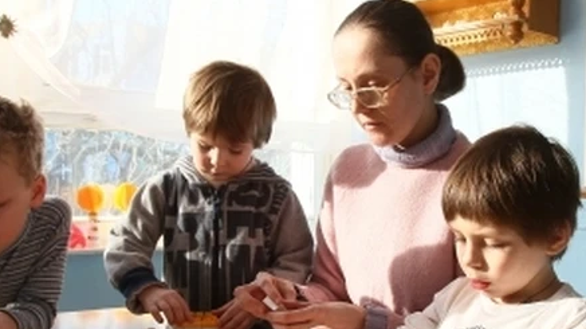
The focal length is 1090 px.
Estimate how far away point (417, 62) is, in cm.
166.2
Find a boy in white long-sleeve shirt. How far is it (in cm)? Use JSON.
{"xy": [491, 298], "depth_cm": 140.7}
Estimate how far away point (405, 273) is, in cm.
165.8
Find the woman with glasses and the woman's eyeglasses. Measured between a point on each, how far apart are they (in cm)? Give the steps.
Woman with glasses: pixel (378, 185), depth ≈ 174.9 cm
Woman's eyeglasses: pixel (364, 94), depth ≈ 163.9 cm
Gap in the image plane ≈ 13.5 cm
Depth gap = 174.9 − 163.9 = 11.0 cm
Distance = √(gap in the image plane² + depth gap²) = √(13.5² + 11.0²) = 17.4 cm
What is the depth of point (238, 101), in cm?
177.1
